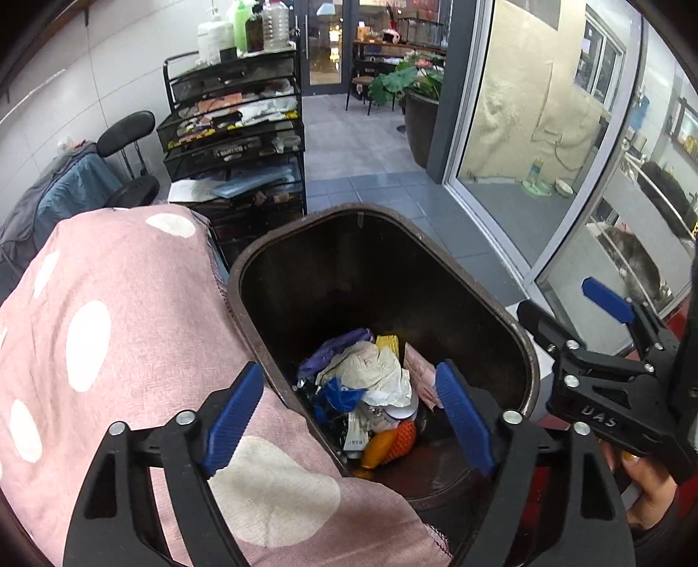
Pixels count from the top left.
Looking through the camera, the orange peel at x=378, y=446 is about 36 centimetres away.
Along the camera's viewing axis, the dark brown trash bin at x=362, y=210 is 31 centimetres out.
Relative to the camera, the surface at x=398, y=185 sits at a depth of 152 centimetres.
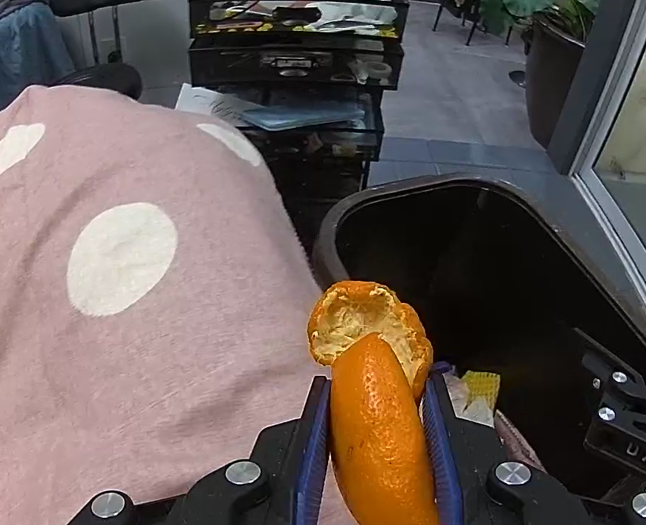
Looking through the camera, the surface at x=444, y=83 is about 236 centimetres away.
Along the camera's viewing axis, the orange peel at x=380, y=444 is 10 centimetres out.
Relative to the camera, the surface at x=573, y=223 sits at a depth of 138 centimetres.
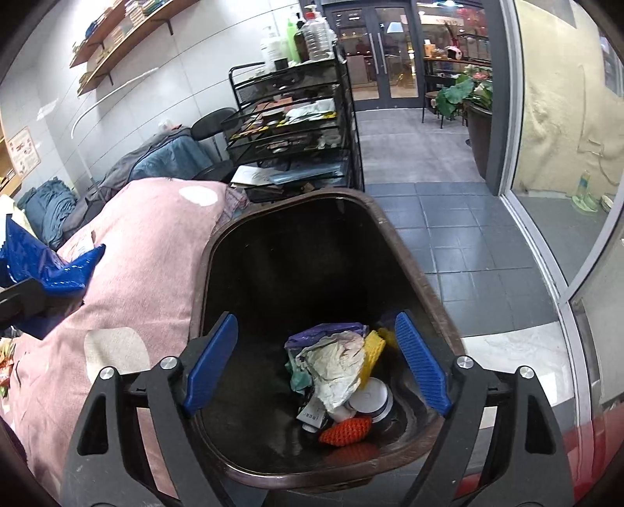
Looking through the camera, the crumpled cream paper wrapper at x=335, y=366 is about 34 centimetres away.
Along the camera's viewing axis, the surface at x=174, y=381 is 6 centimetres out.
Relative to the camera, the surface at x=351, y=47 sits at a depth of 287 centimetres.
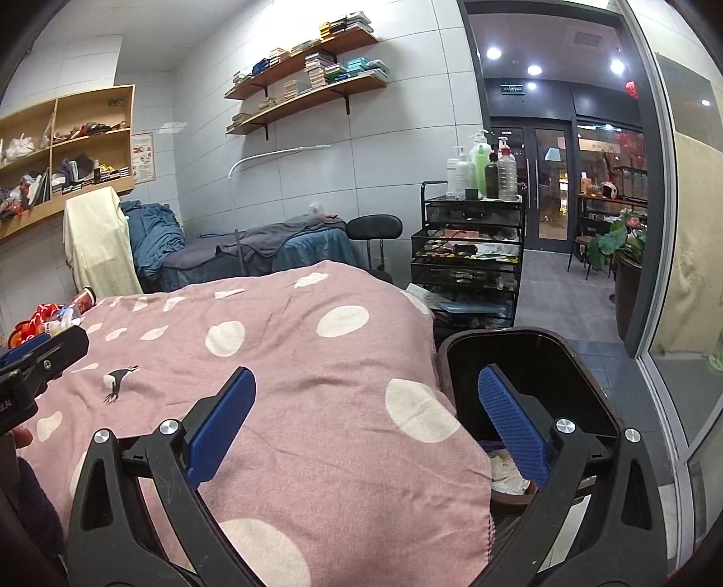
Looking through the camera, the dark brown trash bin at x=533, y=384 is about 40 centimetres away.
Along the camera's viewing axis, the surface at x=598, y=220 is 259 centimetres out.
Relative to the camera, the surface at x=238, y=114 sits at a depth of 149 centimetres.
